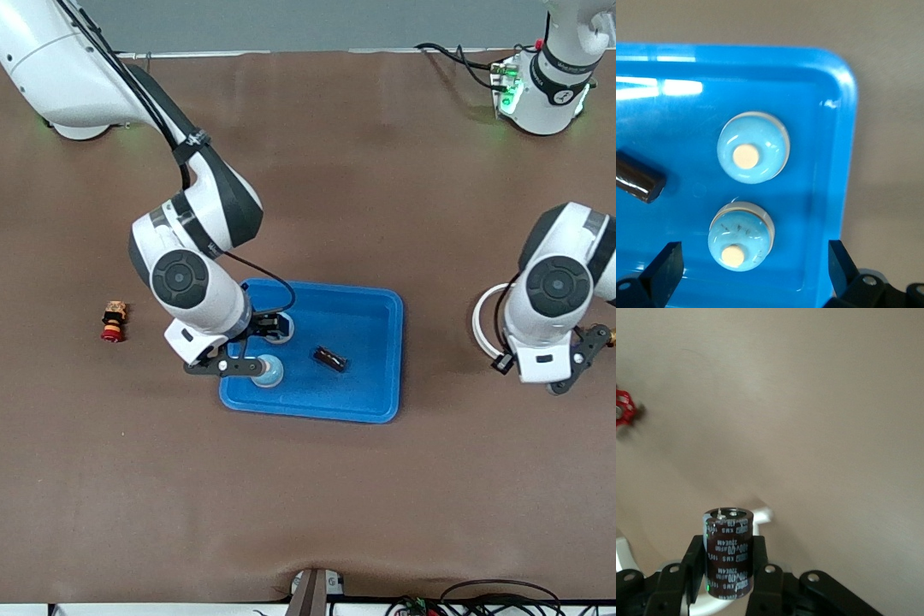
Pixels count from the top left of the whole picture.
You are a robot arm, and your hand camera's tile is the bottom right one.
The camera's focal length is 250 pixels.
required jaw opening for the electrolytic capacitor at pixel <727, 551> = 2.6 cm.
the electrolytic capacitor at pixel <727, 551> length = 5.0 cm.
the electrolytic capacitor at pixel <727, 551> depth value = 13.1 cm.
